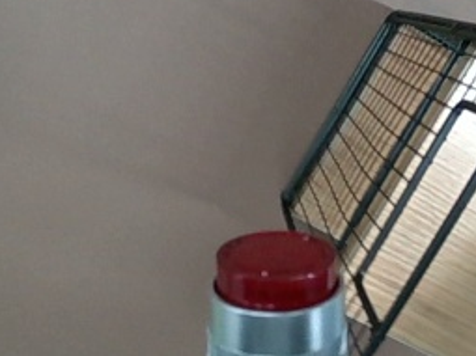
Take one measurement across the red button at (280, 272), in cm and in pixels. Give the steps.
Real size: about 2.3 cm
Endpoints: (217, 272), (338, 272)
Size in pixels = 338 - 217 = 121 px
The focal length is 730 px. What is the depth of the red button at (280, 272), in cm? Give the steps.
Depth = focal length * real size / size in pixels = 730 * 2.3 / 121 = 13.9 cm
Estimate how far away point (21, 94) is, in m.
0.478
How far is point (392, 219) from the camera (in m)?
0.321
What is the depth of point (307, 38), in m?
0.494
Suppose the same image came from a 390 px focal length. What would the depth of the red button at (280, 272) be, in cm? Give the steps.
Depth = focal length * real size / size in pixels = 390 * 2.3 / 121 = 7.4 cm
